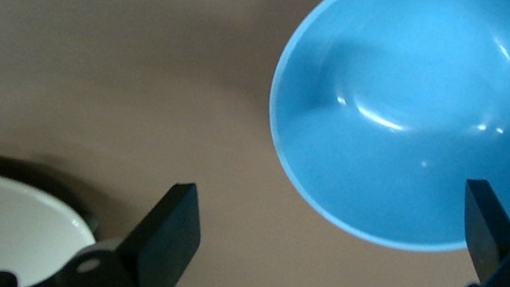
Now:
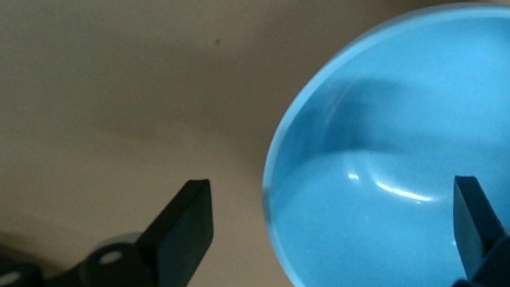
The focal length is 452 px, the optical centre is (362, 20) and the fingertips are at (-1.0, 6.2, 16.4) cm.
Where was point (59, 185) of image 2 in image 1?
[97, 116]
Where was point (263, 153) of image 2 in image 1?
[267, 93]
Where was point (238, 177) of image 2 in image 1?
[248, 113]
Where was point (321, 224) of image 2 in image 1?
[322, 149]
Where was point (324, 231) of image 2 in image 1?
[325, 155]
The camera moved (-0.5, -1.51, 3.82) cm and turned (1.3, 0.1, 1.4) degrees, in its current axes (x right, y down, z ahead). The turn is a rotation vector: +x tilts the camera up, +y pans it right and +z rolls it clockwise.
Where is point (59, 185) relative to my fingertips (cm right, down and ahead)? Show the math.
Same point in image 1: (97, 116)
Lens distortion: small
With the camera's turn undone = (97, 116) rotated by (-1.3, -0.1, -1.4) degrees = (97, 133)
Disparity in y = 133 - 185 = -52 px
Pixels from centre = 133 - 20 = 113 px
Depth = (focal length × move down - pixels from centre × move ahead) / disparity = (452 × (-1.51) - 113 × 3.82) / (-52) = (-682.52 - 431.66) / (-52) = -1114.18 / (-52) = 21.4 cm
Right of the camera ≈ -14.5 cm
Down from the camera ≈ 8.0 cm
Offset = (right, down, depth) - fingertips = (-14.5, 8.0, 21.4) - (-1.0, 6.2, 16.4) = (-13.5, 1.8, 5.0) cm
Would the fingertips close on that exact spot? no
